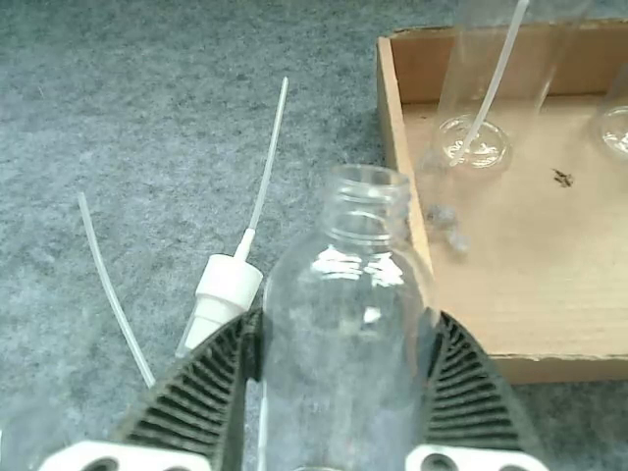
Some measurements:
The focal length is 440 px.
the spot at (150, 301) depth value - 18.9 cm
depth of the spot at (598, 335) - 17.2 cm
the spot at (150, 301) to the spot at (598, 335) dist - 18.1 cm
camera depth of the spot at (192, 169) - 22.5 cm
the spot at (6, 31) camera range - 29.6 cm
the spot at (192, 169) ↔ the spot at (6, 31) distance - 19.4 cm
